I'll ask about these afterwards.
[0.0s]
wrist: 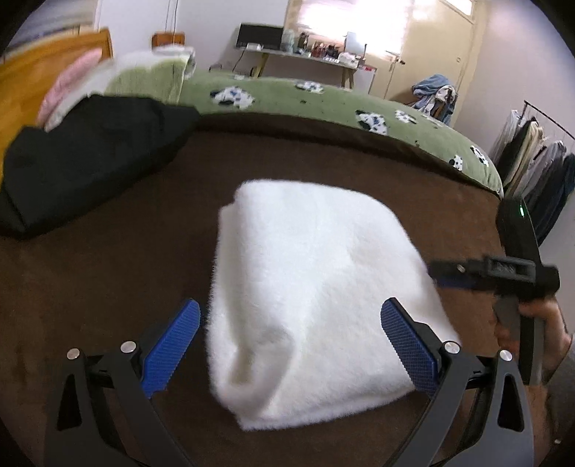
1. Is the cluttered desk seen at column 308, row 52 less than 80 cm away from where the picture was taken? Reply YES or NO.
NO
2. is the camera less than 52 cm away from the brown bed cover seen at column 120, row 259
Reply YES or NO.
YES
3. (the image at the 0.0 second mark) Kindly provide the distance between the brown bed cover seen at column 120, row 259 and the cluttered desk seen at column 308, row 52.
190.1 cm
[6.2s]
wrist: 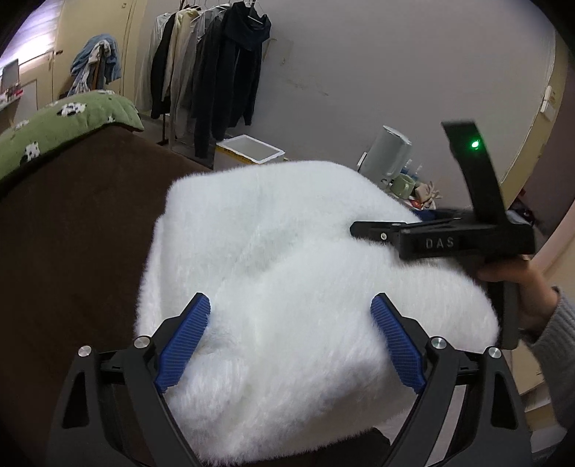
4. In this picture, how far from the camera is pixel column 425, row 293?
13.8 cm
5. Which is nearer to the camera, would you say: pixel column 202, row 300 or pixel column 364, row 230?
Pixel column 202, row 300
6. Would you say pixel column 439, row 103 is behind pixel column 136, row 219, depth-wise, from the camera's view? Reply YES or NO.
YES
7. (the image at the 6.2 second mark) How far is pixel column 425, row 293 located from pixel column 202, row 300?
14.8 cm
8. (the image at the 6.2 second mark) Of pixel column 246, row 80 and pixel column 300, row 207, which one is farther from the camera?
Pixel column 246, row 80
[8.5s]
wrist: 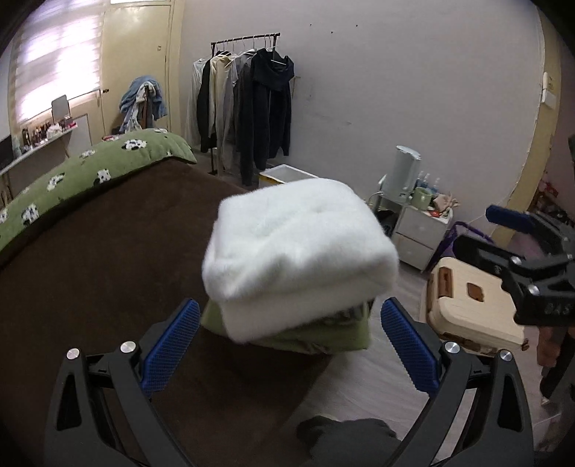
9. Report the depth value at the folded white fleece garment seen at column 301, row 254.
24.6 cm
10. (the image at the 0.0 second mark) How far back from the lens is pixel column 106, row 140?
30.4 cm
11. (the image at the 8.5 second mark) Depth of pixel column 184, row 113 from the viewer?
218.1 cm
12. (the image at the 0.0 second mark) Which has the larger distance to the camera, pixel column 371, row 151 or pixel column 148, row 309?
Pixel column 371, row 151
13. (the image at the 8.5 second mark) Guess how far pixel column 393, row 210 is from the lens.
128.4 cm
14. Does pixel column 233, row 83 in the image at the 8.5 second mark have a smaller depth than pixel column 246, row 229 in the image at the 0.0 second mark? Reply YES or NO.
NO
